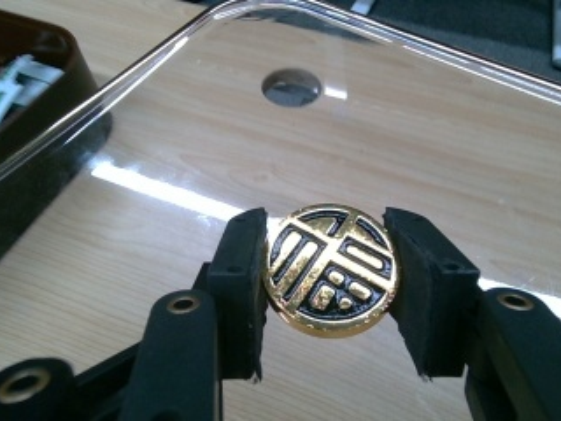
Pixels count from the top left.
How far should the jaws open to grab the round black-and-gold medallion in cm? 2.9
Give the depth of the round black-and-gold medallion relative to the camera. [cm] 8.6
